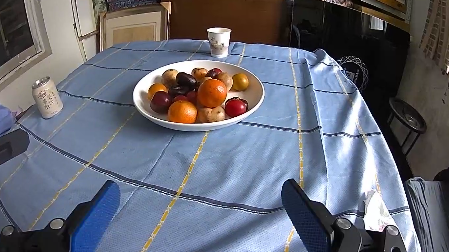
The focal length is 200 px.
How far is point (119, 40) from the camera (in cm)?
145.9
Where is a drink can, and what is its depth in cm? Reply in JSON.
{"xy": [47, 97], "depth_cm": 36.8}
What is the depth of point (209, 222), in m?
0.217
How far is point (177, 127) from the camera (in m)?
0.310
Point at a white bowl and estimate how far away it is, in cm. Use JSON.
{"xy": [252, 84], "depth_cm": 41.7}
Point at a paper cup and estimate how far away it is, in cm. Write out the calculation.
Pixel: (219, 42)
Edge pixels: (208, 42), (229, 42)
Size in the image = 229 − 208 = 21 px
Actual size ≈ 6.3 cm
Distance from the camera = focal length × actual size / size in the image = 200 × 6.3 / 21 = 60.0 cm
